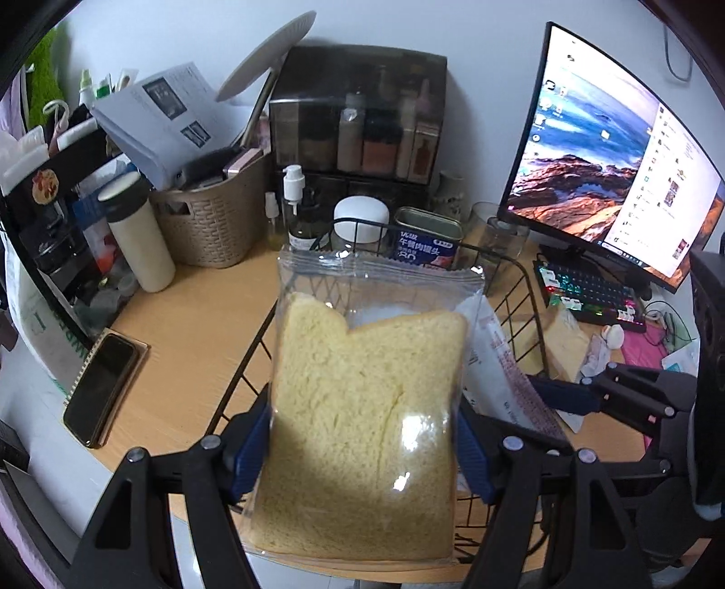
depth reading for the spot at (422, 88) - 29.9 centimetres
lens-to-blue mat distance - not in this picture
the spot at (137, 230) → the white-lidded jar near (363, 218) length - 29.4 centimetres
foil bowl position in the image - foil bowl not found
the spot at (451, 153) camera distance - 44.0 centimetres
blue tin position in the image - (426, 240)
